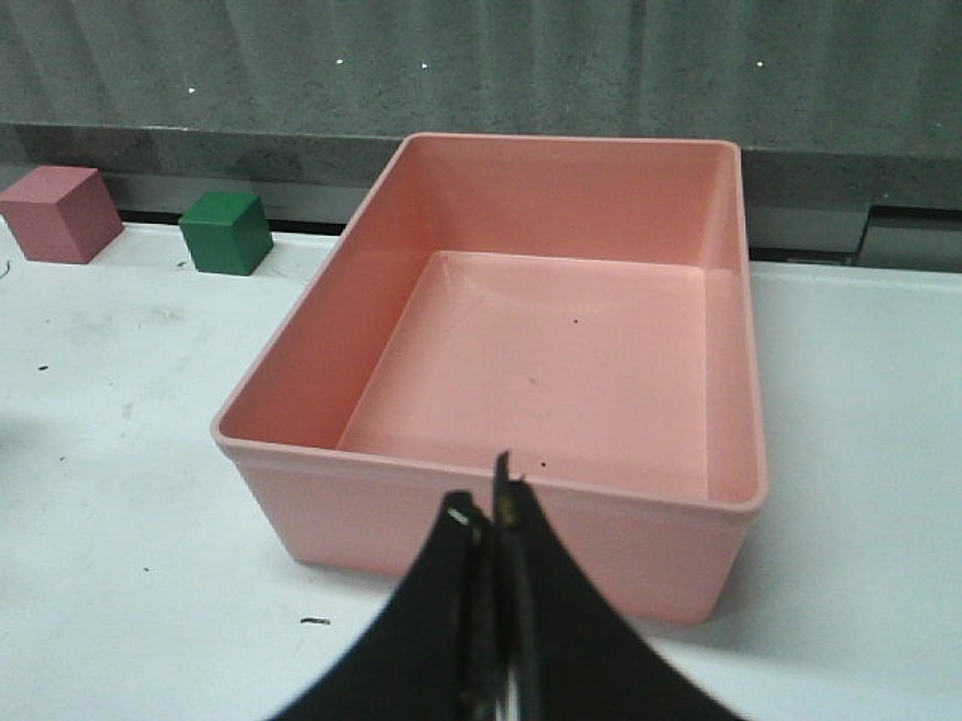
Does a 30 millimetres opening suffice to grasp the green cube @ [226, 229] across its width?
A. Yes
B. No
B. No
